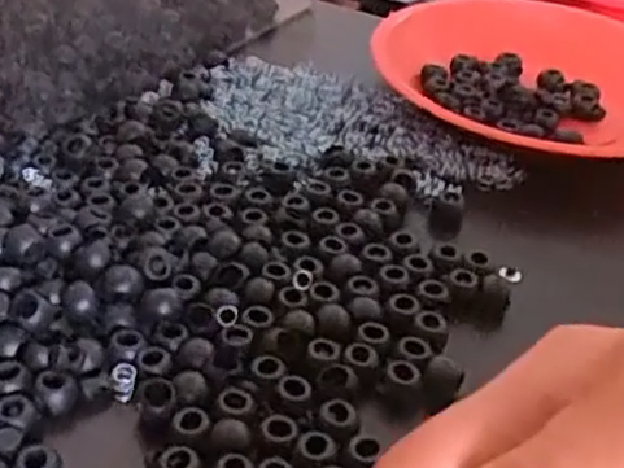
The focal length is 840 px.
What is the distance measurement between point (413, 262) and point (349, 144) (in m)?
0.102

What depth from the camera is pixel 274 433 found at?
275 millimetres

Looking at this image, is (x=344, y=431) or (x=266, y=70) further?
(x=266, y=70)

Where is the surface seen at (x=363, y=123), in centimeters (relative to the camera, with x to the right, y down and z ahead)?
(2.8, -6.0, 45.4)

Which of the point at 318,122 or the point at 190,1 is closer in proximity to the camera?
the point at 318,122

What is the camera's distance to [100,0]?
0.492m

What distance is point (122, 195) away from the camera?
374mm

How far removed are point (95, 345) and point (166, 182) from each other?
4.40 inches

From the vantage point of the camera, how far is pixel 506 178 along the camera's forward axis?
1.403 feet

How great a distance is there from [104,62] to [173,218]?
146 mm

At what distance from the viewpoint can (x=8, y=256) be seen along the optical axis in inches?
12.49

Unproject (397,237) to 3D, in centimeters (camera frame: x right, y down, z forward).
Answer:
(3.7, 0.2, 36.6)

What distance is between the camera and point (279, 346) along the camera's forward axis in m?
0.306

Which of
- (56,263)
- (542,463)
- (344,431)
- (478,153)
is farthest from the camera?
(478,153)

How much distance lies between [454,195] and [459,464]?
0.250m

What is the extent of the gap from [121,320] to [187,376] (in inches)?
1.49

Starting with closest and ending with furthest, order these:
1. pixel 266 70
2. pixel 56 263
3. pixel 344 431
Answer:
pixel 344 431
pixel 56 263
pixel 266 70

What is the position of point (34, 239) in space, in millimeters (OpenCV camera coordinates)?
(-107, 2, 316)

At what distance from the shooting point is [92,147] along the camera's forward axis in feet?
1.291

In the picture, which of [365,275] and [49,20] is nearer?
[365,275]

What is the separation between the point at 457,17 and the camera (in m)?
0.537

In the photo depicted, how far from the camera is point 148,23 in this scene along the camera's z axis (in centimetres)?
49.5
